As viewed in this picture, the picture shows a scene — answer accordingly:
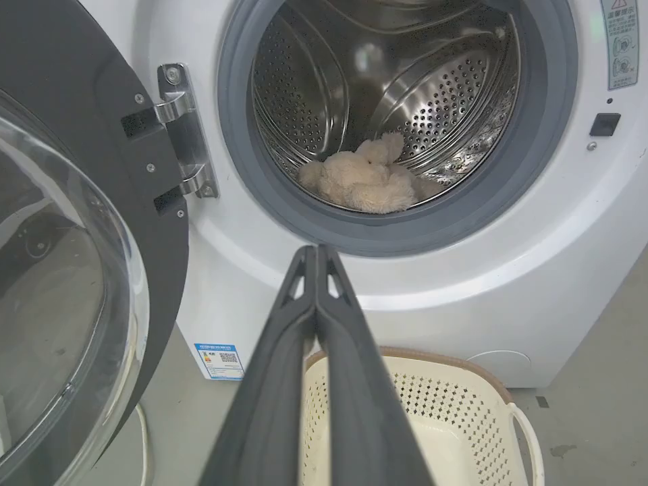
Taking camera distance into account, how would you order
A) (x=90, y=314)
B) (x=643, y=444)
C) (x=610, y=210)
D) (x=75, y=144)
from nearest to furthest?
(x=75, y=144), (x=90, y=314), (x=610, y=210), (x=643, y=444)

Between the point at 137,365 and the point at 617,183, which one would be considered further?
the point at 617,183

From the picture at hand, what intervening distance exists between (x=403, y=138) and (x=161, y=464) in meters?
0.694

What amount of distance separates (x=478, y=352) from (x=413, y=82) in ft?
1.496

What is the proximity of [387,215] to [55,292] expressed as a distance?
38.4 cm

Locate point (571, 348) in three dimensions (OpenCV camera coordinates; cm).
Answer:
(38.9, 16.6, 49.6)

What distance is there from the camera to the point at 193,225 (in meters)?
0.420

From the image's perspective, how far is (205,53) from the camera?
324mm

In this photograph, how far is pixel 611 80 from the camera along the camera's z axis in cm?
29.8

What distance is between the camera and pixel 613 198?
344 mm

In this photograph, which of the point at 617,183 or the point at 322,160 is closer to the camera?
the point at 617,183

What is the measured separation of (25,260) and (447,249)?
0.426 m

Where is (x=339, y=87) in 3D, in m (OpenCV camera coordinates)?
(0.025, -0.248, 0.537)

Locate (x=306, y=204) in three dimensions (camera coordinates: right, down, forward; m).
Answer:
(-0.026, -0.057, 0.489)

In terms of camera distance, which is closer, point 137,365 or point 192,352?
point 137,365

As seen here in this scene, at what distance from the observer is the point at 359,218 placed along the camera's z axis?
1.574 feet

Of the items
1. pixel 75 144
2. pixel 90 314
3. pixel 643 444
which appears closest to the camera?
pixel 75 144

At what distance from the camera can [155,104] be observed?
1.045 ft

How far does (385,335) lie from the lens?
503mm

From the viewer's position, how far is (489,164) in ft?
1.321

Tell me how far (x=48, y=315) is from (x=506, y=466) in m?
0.545

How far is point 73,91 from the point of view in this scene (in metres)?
0.243

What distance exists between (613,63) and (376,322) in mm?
392
